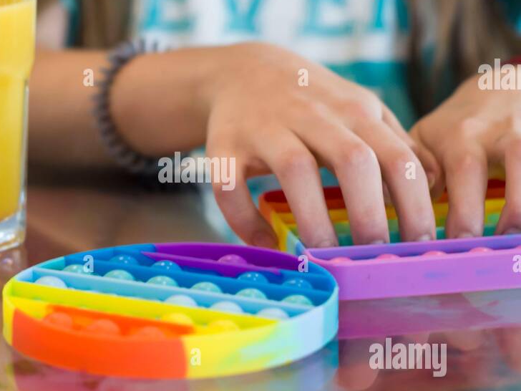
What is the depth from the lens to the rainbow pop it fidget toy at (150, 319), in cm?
49.3
